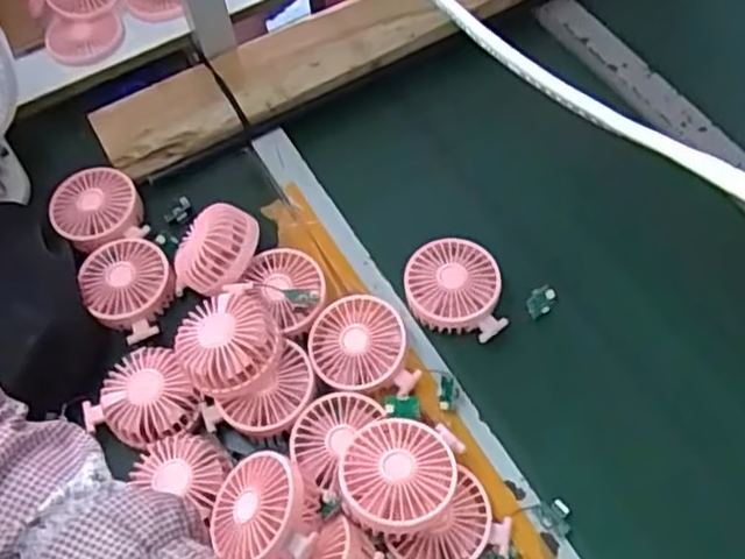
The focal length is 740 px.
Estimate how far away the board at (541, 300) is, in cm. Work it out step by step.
Edges: (526, 308), (556, 293)
True size ≈ 3.1 cm
Apparent size = √((556 − 526)² + (308 − 293)²) = 34 px
Distance from the camera = focal length × true size / apparent size = 740 × 3.1 / 34 = 67.5 cm
